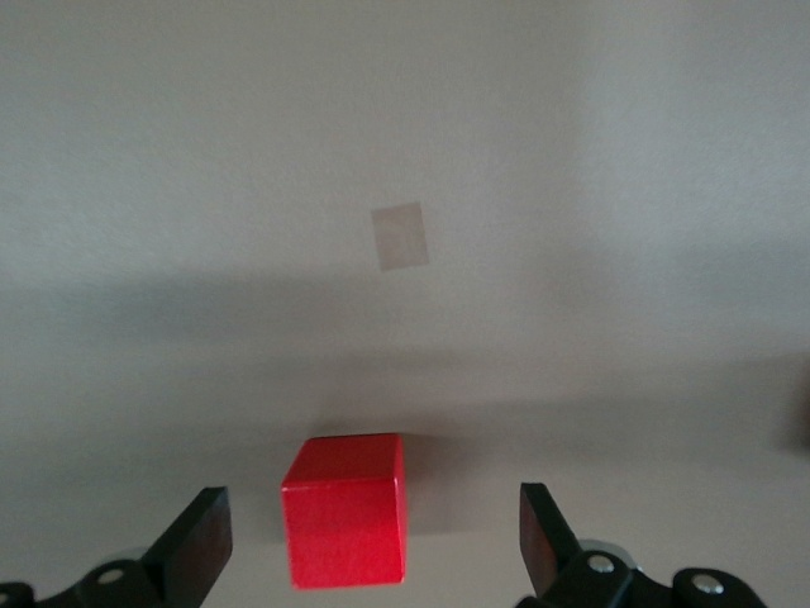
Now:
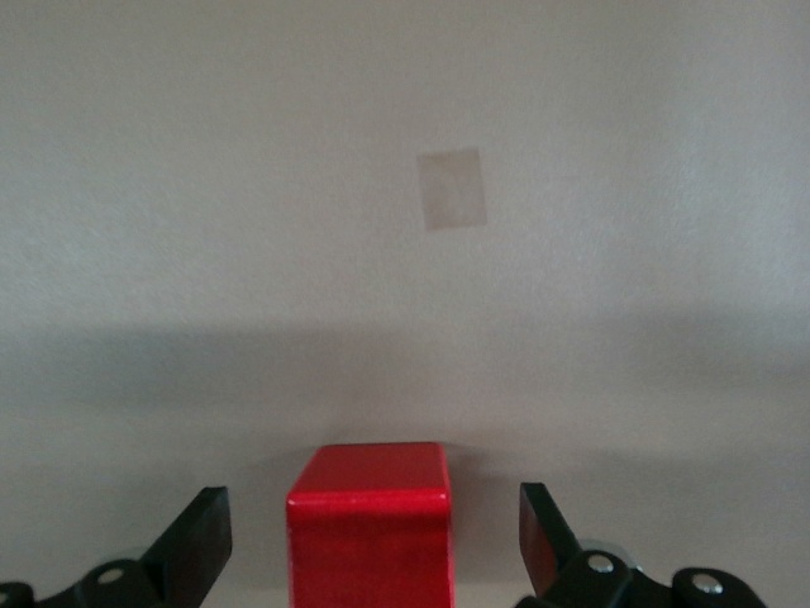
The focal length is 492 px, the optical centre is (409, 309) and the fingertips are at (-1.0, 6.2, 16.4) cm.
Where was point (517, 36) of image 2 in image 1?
[448, 106]
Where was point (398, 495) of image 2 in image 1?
[365, 482]
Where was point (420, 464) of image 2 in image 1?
[385, 454]
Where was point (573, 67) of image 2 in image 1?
[496, 131]
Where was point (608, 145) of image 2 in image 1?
[526, 194]
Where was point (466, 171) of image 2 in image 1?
[411, 222]
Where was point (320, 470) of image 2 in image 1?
[307, 461]
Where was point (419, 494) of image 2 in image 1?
[381, 480]
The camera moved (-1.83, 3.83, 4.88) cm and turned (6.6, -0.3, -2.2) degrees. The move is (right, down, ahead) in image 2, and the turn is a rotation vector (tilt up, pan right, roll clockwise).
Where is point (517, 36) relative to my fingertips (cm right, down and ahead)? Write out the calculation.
Match in image 1: (448, 106)
Lens distortion: small
Without the rotation = (448, 106) rotated by (-6.6, 0.3, 2.2) degrees = (455, 171)
Parallax in y = 171 - 36 = 135 px
Pixels from centre = 171 - 309 = -138 px
Depth = (focal length * move down - pixels from centre * move ahead) / parallax = (492 * 3.83 - (-138) * 4.88) / 135 = (1884.36 - (-673.44)) / 135 = 2557.8 / 135 = 18.9 cm
Right of the camera = (x - centre x) * depth / focal length = (517 - 409) * 18.9 / 492 = 4.1 cm
Down from the camera = (y - centre y) * depth / focal length = (36 - 309) * 18.9 / 492 = -10.5 cm
Offset = (right, down, depth) - fingertips = (4.1, -10.5, 18.9) - (-1.0, 6.2, 16.4) = (5.1, -16.7, 2.5) cm
Between the fingers? no
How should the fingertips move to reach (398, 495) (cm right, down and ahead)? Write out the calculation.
Match in image 1: (365, 482)
Lens distortion: small
Without the rotation = (365, 482) rotated by (-6.6, 0.3, 2.2) degrees = (357, 547)
Parallax in y = 547 - 495 = 52 px
Pixels from centre = 547 - 309 = 238 px
Depth = (focal length * move down - pixels from centre * move ahead) / parallax = (492 * 3.83 - 238 * 4.88) / 52 = (1884.36 - 1161.44) / 52 = 722.92 / 52 = 13.9 cm
Right of the camera = (x - centre x) * depth / focal length = (398 - 409) * 13.9 / 492 = -0.3 cm
Down from the camera = (y - centre y) * depth / focal length = (495 - 309) * 13.9 / 492 = 5.3 cm
Offset = (right, down, depth) - fingertips = (-0.3, 5.3, 13.9) - (-1.0, 6.2, 16.4) = (0.7, -0.9, -2.5) cm
Between the fingers? maybe
